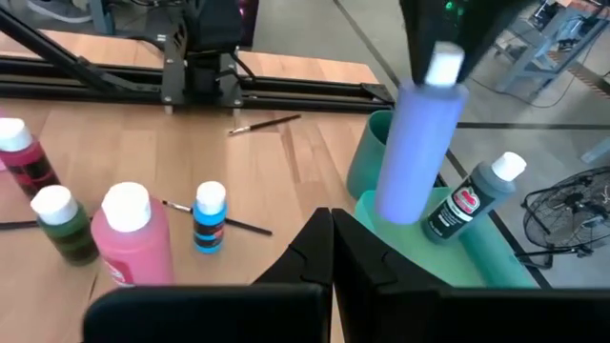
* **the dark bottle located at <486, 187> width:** 4.7 centimeters.
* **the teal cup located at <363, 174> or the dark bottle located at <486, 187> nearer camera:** The dark bottle.
